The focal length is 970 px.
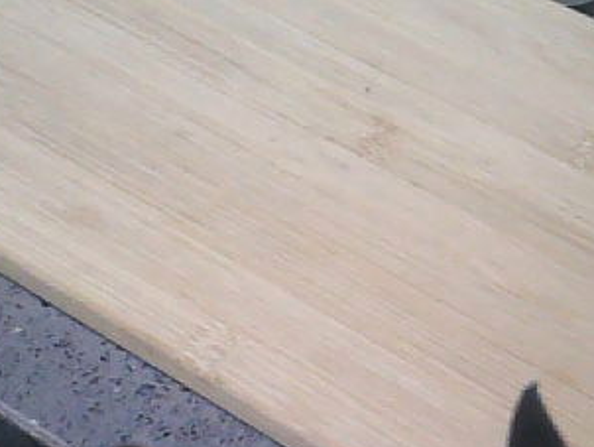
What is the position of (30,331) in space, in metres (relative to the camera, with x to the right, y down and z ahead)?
(-0.090, 0.037, 0.330)

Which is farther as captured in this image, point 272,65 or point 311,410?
point 272,65

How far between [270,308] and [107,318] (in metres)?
0.05

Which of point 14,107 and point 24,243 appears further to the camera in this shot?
point 14,107

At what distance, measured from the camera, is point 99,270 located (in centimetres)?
32.8

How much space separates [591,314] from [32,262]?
192 mm

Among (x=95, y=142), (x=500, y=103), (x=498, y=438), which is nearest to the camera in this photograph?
(x=498, y=438)

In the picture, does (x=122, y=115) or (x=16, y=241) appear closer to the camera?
(x=16, y=241)

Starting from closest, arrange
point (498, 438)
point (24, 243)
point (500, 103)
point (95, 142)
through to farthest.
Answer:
point (498, 438), point (24, 243), point (95, 142), point (500, 103)

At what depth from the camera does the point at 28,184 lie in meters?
0.35

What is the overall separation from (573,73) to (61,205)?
21.4cm

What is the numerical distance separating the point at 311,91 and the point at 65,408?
155mm

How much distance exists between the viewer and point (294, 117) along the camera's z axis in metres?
0.38

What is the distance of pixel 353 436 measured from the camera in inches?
11.84

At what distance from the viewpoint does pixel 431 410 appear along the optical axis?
308 mm

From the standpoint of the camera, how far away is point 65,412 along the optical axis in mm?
314

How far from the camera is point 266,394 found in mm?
307

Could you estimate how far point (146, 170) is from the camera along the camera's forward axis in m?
0.35

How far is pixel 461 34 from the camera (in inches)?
16.20

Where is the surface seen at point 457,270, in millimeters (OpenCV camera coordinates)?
(57, 17, 340)

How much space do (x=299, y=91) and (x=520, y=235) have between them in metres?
0.10

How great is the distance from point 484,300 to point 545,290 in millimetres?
23

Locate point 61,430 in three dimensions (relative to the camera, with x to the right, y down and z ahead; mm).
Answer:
(-75, 66, 310)
